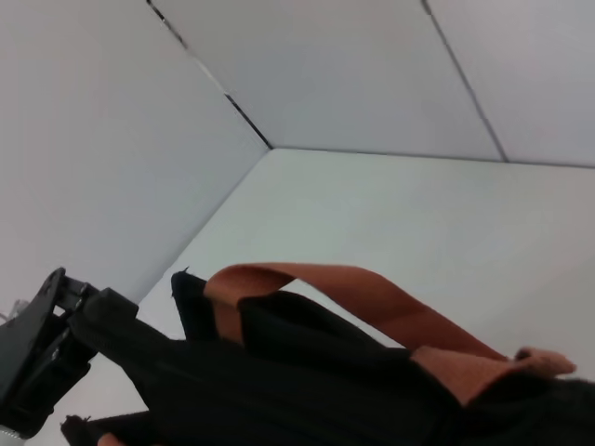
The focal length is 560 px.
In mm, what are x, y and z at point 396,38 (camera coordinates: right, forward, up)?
(77, 469, 154)

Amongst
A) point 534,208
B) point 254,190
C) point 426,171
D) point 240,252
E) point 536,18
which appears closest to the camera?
point 536,18

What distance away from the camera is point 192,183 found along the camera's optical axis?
0.80 metres

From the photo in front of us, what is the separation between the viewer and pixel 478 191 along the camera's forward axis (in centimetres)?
52.3

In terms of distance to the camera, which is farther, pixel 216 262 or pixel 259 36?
pixel 216 262

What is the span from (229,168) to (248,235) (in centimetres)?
15.7

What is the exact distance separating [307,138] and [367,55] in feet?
0.80

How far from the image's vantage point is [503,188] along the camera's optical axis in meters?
0.51

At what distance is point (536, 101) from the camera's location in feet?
1.43

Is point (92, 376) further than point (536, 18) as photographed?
Yes

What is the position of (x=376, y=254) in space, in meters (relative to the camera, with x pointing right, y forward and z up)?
(0.071, 0.548, -0.029)

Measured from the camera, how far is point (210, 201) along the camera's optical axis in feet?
2.70

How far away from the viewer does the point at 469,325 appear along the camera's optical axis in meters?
0.43

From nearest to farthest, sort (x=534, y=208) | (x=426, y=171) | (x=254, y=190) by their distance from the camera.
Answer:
(x=534, y=208) → (x=426, y=171) → (x=254, y=190)

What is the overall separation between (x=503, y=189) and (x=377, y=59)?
0.16 m

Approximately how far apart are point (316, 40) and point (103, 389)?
465 millimetres

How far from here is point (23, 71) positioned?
0.65m

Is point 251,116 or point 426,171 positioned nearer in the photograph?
point 426,171

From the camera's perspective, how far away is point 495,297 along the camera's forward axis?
437 millimetres

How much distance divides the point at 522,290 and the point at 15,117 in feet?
1.88

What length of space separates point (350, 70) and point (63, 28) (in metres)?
0.35

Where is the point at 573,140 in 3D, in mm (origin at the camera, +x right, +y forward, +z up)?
(212, 447, 66)

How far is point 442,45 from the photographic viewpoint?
444mm
